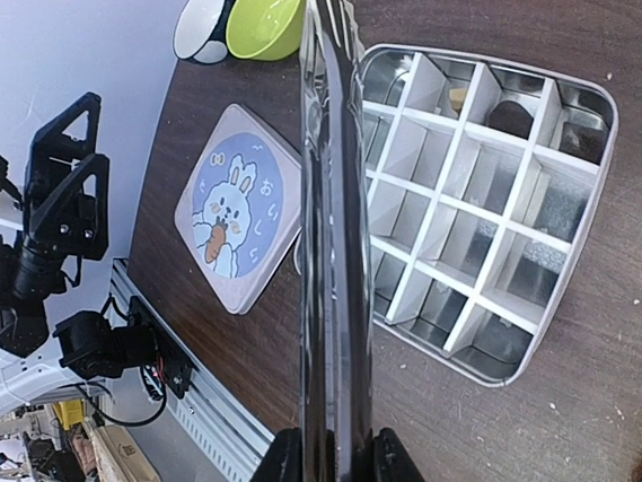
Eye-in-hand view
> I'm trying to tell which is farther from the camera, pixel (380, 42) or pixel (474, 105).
Pixel (380, 42)
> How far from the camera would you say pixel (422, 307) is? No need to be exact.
Around 27 cm
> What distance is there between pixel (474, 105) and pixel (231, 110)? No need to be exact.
Around 30 cm
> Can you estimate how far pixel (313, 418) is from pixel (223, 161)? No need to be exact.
Around 39 cm
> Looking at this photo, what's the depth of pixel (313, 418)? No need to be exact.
Around 8 cm
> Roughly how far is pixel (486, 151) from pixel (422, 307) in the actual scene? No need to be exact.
Around 12 cm
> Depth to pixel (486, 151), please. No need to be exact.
Around 25 cm
